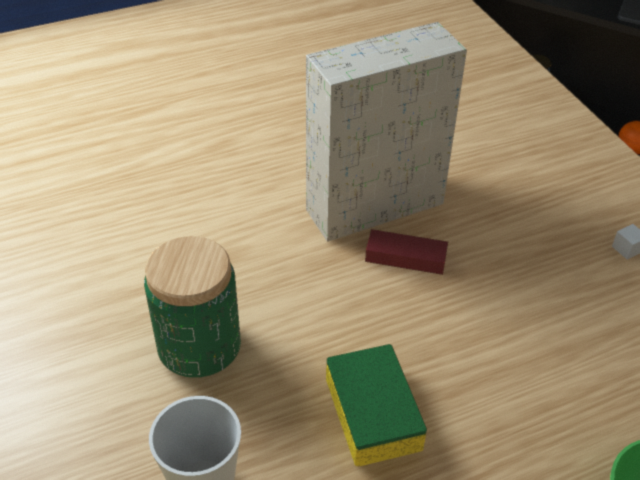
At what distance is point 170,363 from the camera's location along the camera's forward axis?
34.16 inches

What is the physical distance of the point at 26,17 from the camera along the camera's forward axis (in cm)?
132.4

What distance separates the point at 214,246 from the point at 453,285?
0.291 m

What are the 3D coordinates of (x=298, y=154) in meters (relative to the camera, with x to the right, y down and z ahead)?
(-0.028, -0.112, 1.130)

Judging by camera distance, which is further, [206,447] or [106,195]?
[106,195]

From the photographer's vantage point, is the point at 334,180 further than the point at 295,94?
No

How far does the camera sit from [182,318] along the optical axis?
806mm

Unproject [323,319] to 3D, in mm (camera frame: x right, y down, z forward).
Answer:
(4, 86, 935)

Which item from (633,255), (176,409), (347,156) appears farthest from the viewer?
(633,255)

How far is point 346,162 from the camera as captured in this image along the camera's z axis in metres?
0.942

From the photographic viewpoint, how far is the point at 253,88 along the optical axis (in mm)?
1232

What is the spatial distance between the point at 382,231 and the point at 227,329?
0.807 feet

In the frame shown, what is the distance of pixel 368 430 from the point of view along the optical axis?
0.796 metres

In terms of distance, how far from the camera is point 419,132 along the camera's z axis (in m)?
0.961

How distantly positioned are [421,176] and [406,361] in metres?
0.233

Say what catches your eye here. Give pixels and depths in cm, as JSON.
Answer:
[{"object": "block", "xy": [627, 241], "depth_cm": 99.1}, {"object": "cup", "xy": [196, 440], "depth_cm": 79.1}]

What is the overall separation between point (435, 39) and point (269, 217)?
0.954 ft

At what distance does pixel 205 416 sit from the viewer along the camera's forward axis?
771 millimetres
